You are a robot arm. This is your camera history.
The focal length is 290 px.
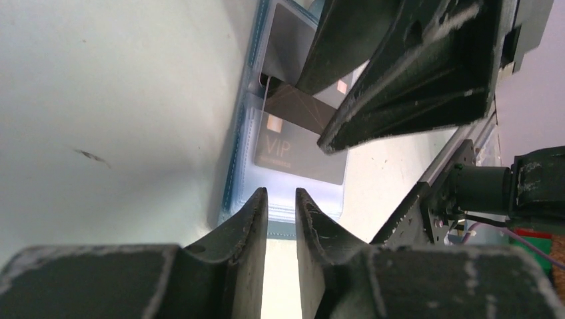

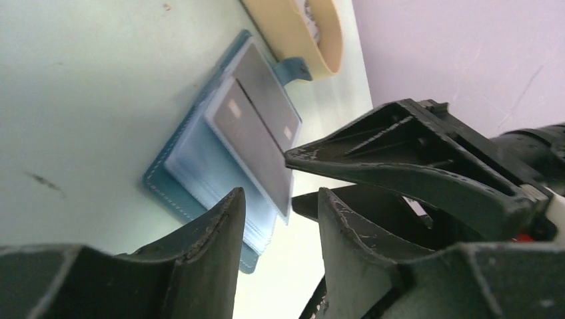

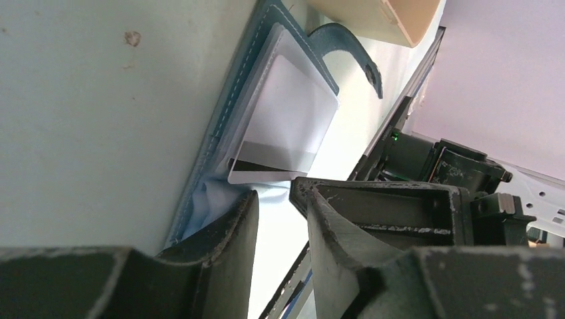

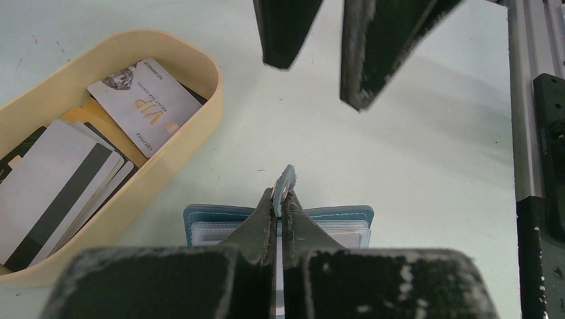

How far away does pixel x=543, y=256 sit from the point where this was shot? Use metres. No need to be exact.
0.22 meters from the camera.

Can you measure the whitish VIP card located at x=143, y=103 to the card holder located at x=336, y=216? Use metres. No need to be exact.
Estimated: 0.17 meters.

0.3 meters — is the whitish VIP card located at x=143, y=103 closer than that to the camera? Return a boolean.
True

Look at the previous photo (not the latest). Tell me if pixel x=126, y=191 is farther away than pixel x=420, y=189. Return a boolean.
False

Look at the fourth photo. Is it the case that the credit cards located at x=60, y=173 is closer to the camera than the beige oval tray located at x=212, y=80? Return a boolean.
True

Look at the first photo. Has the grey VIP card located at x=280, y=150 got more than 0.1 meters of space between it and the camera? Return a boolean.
True

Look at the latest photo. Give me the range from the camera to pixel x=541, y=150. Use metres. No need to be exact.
Maybe 0.27 meters.

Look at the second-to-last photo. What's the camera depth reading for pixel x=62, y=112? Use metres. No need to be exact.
Close to 0.06 meters.

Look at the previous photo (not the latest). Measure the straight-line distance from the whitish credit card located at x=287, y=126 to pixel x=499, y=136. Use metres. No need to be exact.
About 0.69 meters apart.

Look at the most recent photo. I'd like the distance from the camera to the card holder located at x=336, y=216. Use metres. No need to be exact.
Approximately 0.15 meters.

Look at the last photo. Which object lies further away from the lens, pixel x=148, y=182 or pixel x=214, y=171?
Pixel x=214, y=171 is farther.

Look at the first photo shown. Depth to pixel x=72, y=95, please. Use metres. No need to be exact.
Depth: 0.12 meters.

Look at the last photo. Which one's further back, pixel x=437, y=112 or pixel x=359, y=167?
Looks like pixel x=437, y=112.

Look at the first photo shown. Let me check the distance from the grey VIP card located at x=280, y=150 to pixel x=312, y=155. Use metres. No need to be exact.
I'd say 0.03 meters.

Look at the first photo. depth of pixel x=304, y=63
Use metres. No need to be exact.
Looks like 0.19 meters.

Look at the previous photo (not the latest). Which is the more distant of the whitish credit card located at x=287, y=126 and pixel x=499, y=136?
My answer is pixel x=499, y=136.

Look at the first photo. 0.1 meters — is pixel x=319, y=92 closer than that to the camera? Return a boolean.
False

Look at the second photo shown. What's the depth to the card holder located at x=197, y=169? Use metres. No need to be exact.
Close to 0.16 meters.

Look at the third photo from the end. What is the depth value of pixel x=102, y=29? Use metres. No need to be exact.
That's 0.13 meters.

